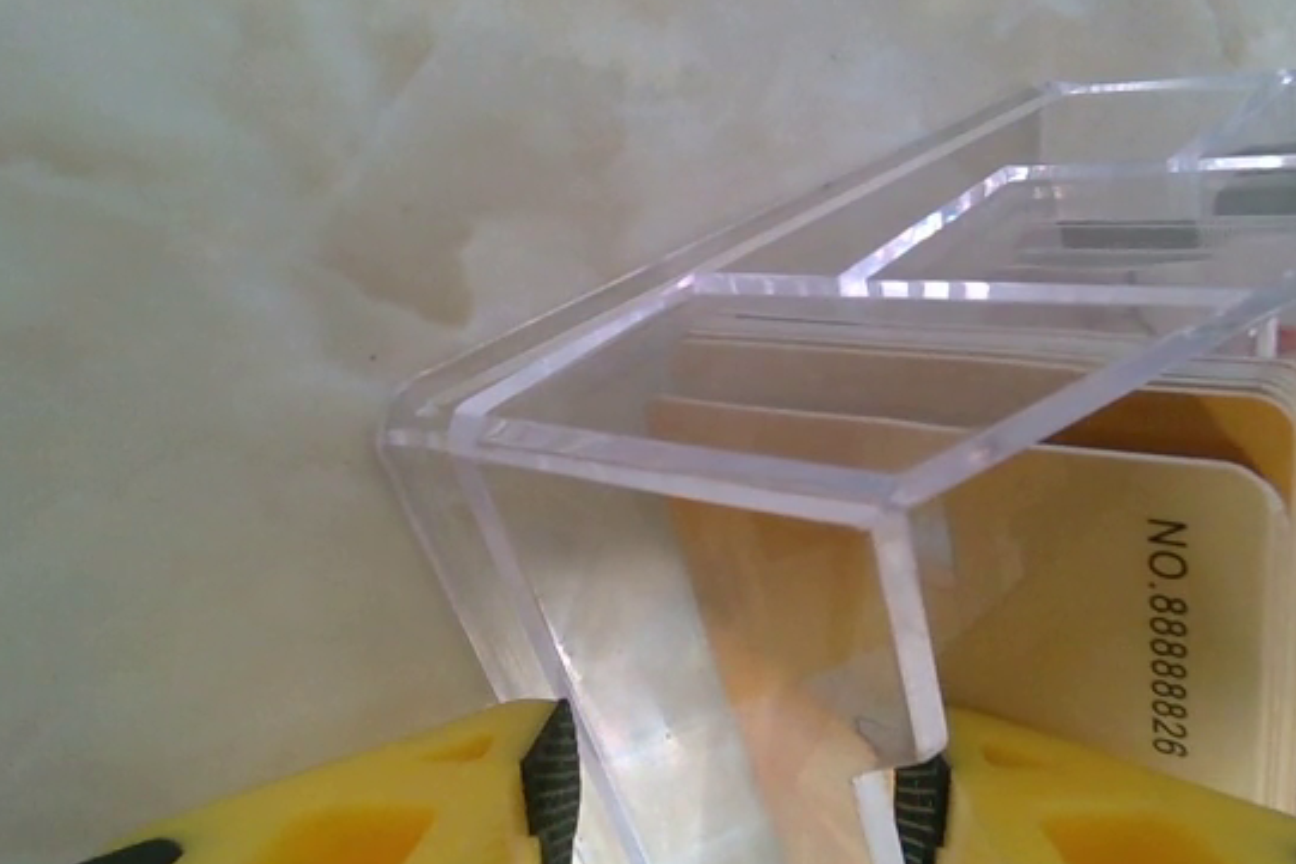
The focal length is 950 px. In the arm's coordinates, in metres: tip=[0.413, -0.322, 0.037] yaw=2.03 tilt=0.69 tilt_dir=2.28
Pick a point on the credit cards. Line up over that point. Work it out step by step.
Credit cards: at (1105, 589)
Spot straight below the gripper: (630, 662)
Error right in the image ≈ 0.014 m
Error up in the image ≈ 0.024 m
Image right, in the arm's axes = (cos(yaw), sin(yaw)) = (cos(2.03), sin(2.03)) = (-0.443, 0.896)
Image up, in the arm's axes = (-sin(yaw), cos(yaw)) = (-0.896, -0.443)
Move = error right × image right + error up × image up = 0.014 × (-0.443, 0.896) + 0.024 × (-0.896, -0.443) = (-0.028, 0.002) m
New position = tip + move = (0.413, -0.322) + (-0.028, 0.002) = (0.385, -0.320) m
Length of the move = √((-0.028)² + 0.002²) = 0.028 m
Lined up to begin with (within 0.02 m)? 0.028 ≥ 0.02, so no
